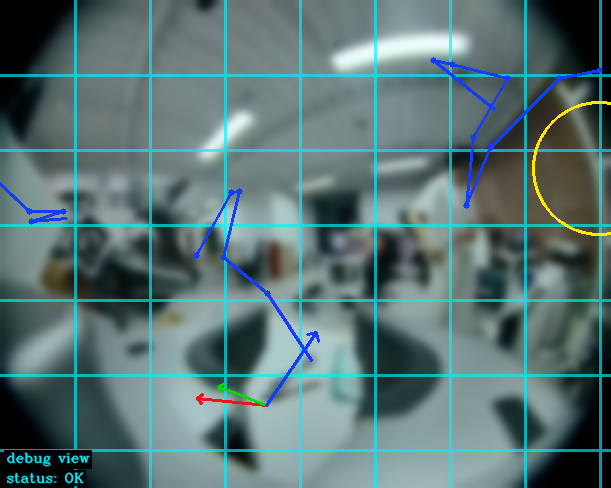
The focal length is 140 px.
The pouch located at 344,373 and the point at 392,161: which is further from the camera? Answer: the point at 392,161
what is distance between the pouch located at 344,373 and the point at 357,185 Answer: 4.81 metres
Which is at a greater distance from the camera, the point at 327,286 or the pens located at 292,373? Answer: the point at 327,286
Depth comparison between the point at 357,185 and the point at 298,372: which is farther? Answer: the point at 357,185
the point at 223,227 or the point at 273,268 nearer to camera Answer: the point at 273,268
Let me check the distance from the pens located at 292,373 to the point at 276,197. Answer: 4.07 metres
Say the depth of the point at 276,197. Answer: 3.96 metres
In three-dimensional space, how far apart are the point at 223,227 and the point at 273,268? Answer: 2.74 metres
